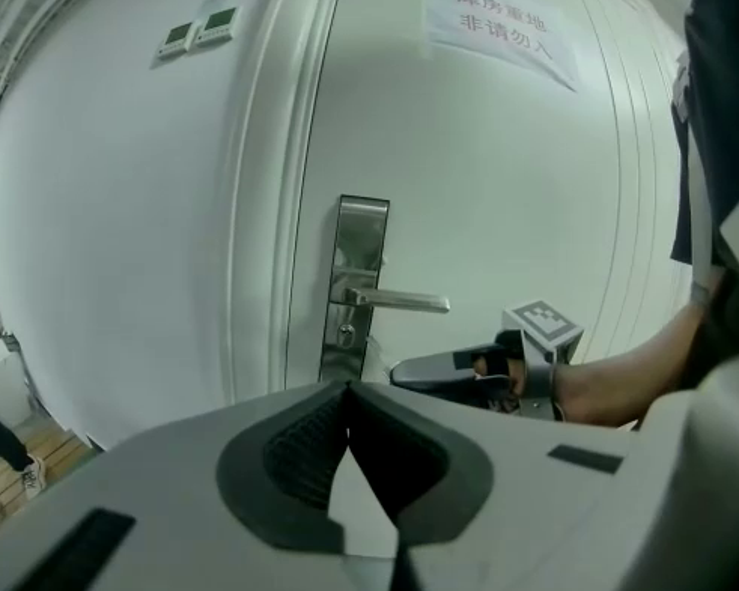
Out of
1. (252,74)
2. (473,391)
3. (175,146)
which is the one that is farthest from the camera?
(175,146)

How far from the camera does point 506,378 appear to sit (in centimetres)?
18.9

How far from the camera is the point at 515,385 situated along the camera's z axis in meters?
0.18

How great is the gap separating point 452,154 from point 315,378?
41.3 cm

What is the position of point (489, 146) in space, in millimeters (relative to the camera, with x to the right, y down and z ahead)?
(186, -216, 282)

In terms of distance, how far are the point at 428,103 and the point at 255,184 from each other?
28.6cm

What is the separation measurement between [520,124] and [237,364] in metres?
0.62

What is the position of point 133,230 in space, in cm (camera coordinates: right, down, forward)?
(-48.8, -12.6, 31.3)

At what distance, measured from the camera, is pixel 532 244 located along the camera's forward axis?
317 millimetres

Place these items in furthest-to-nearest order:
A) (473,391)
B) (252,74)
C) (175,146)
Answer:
(175,146)
(252,74)
(473,391)

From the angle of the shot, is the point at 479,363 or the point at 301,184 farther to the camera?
the point at 301,184

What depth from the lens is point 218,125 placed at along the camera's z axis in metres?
0.27

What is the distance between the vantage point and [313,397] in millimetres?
88

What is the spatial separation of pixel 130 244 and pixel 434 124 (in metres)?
0.62

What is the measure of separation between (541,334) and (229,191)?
0.43 meters

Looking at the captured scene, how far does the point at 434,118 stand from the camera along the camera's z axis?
0.27 meters

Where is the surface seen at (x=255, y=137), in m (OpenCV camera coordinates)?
(-0.164, -0.232, 0.260)

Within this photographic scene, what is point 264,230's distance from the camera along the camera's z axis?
0.30 metres

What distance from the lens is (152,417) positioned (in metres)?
0.44

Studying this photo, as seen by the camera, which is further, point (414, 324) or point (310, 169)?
point (414, 324)

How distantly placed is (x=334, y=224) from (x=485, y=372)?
25.8 cm

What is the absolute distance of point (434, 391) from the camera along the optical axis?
0.666 feet

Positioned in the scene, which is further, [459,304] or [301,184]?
[459,304]
